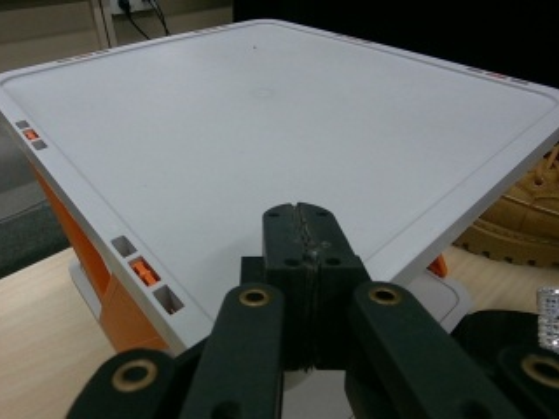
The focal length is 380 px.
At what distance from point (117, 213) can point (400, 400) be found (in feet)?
0.35

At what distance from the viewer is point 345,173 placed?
0.15 m

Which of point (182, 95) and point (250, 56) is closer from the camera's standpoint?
point (182, 95)

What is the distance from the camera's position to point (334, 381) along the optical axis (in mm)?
251

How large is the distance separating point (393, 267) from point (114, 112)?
160 mm

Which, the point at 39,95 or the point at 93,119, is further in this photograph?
the point at 39,95

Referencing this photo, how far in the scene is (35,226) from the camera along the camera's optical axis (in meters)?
1.31

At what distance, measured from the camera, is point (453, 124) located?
7.34 inches

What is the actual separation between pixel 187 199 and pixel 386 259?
72mm

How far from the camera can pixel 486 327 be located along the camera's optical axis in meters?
0.28

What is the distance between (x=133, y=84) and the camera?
0.723 feet

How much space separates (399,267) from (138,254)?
0.07 meters

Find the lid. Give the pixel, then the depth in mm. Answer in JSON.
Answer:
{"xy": [262, 131], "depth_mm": 179}

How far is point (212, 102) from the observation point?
0.672ft

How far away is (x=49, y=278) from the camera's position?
322mm

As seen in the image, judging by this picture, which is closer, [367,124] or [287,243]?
[287,243]

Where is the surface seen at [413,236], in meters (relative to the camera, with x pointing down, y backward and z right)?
(0.009, -0.121, 0.042)

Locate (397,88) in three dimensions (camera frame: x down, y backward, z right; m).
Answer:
(-0.071, -0.224, 0.069)
